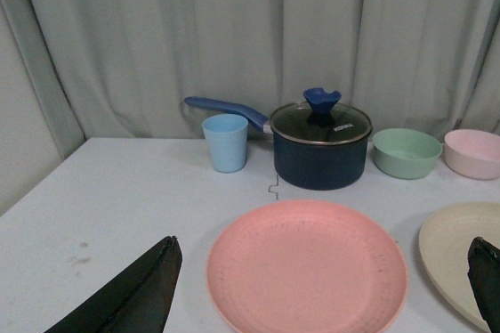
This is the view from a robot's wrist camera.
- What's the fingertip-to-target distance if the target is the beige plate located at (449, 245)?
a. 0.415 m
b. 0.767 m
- a
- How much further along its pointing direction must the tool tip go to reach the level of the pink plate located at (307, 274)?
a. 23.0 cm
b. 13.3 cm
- a
